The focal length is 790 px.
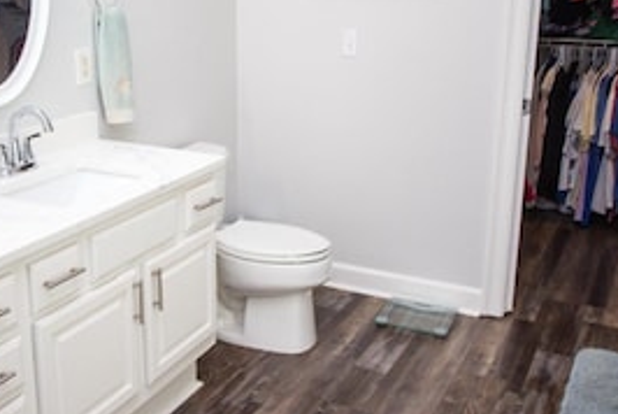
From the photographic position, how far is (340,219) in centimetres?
367

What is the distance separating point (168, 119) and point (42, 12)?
825mm

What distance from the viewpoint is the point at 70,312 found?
1.98 m

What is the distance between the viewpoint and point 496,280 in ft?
11.3

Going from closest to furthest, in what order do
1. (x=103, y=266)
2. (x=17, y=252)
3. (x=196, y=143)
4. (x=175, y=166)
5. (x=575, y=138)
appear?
(x=17, y=252) < (x=103, y=266) < (x=175, y=166) < (x=196, y=143) < (x=575, y=138)

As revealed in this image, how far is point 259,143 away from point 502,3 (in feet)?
4.08

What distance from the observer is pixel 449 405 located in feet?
9.17

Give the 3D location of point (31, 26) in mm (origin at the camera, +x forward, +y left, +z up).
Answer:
(2404, 877, 568)

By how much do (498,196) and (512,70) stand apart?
0.51 metres

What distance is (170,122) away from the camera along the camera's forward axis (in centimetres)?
318

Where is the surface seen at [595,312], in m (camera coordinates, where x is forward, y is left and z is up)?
(3.56, -1.21, -0.45)

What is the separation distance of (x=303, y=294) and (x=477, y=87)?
1.09 metres

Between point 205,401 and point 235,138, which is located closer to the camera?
point 205,401

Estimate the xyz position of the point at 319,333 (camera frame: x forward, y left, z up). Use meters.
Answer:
(3.28, -0.03, -0.52)

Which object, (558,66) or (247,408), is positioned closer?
(247,408)

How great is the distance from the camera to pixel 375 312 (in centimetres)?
348

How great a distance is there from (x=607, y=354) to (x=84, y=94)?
219 cm

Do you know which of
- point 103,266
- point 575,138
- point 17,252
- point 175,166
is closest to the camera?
point 17,252

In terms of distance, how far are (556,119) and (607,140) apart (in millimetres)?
296

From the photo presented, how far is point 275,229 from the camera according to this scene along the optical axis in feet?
10.4

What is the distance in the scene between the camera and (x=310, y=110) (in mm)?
3581

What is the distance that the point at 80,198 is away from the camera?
2364 millimetres

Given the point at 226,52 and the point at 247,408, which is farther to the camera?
the point at 226,52
